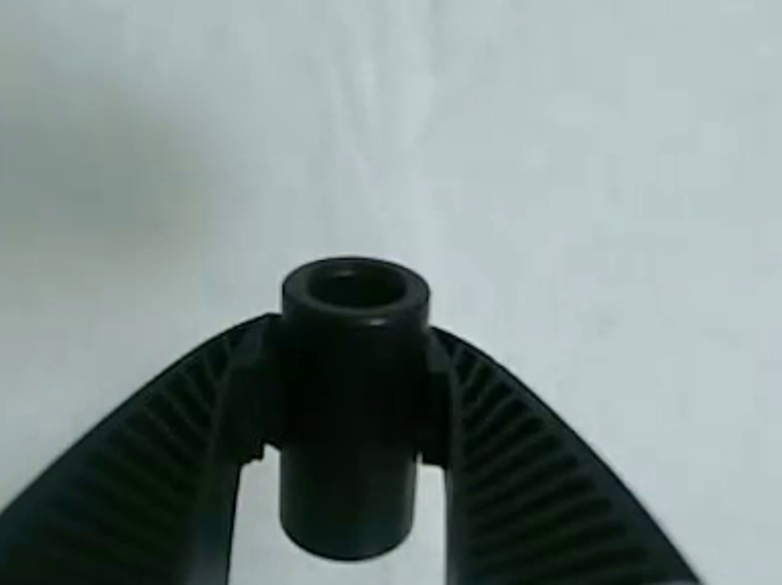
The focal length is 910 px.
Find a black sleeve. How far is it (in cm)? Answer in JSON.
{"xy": [354, 423], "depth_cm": 12.5}
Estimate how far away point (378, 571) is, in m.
0.190
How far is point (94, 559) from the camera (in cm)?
8.6
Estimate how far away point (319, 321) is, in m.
0.122
